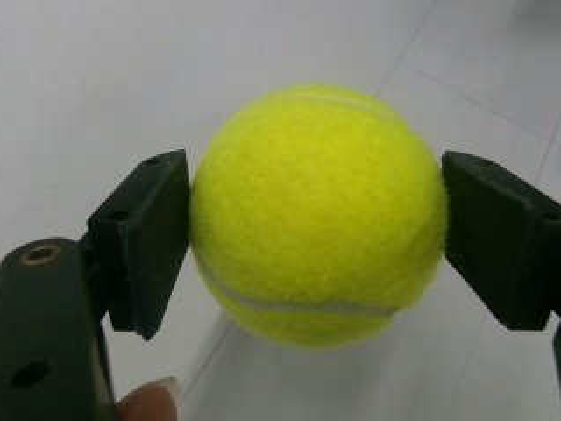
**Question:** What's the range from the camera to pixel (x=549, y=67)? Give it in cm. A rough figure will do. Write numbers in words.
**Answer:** Twenty-two centimetres

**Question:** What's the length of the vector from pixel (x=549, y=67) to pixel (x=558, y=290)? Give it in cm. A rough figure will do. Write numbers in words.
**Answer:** Twenty centimetres

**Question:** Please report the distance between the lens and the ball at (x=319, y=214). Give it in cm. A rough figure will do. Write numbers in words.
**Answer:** Six centimetres

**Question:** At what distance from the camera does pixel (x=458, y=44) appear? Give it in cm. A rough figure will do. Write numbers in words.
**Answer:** Twenty-two centimetres

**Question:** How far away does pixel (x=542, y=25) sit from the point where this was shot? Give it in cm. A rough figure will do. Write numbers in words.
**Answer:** Twenty-three centimetres

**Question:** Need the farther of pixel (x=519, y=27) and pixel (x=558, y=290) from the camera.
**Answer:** Pixel (x=519, y=27)

